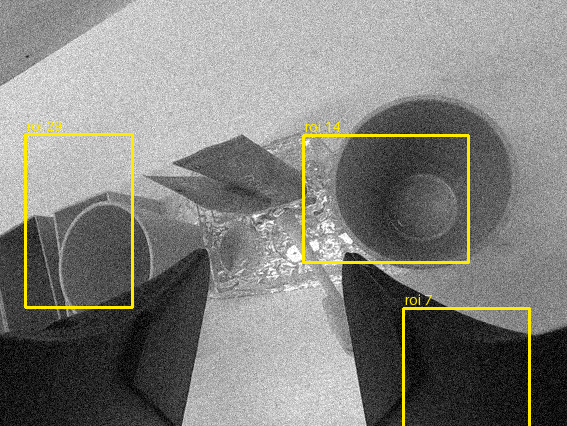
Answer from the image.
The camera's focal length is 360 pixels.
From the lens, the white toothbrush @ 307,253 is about 0.327 m away.
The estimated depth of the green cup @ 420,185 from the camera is 0.297 m.
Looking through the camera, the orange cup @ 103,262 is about 0.288 m away.
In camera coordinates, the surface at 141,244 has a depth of 0.321 m.
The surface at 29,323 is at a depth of 0.384 m.
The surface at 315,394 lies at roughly 0.319 m from the camera.
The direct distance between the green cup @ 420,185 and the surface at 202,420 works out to 0.306 m.
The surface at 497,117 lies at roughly 0.286 m from the camera.
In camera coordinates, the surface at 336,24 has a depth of 0.340 m.
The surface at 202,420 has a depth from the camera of 0.357 m.
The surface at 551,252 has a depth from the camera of 0.266 m.
